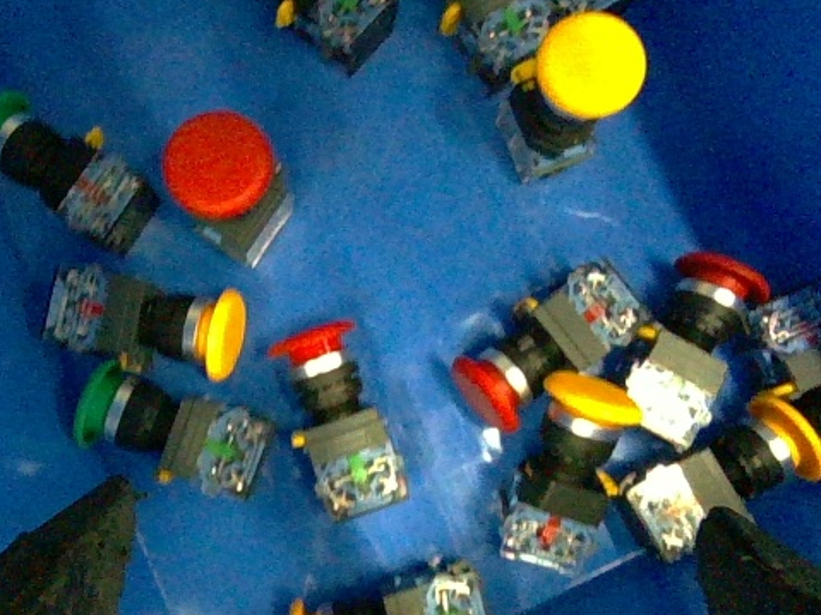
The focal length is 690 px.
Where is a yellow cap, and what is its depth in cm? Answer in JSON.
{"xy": [588, 64], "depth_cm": 23.5}
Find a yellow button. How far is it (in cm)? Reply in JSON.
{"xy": [597, 401], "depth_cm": 24.9}
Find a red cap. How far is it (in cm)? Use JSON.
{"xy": [220, 158], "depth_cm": 24.0}
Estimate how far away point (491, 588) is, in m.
0.29
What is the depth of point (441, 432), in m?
0.30
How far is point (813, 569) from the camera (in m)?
0.08
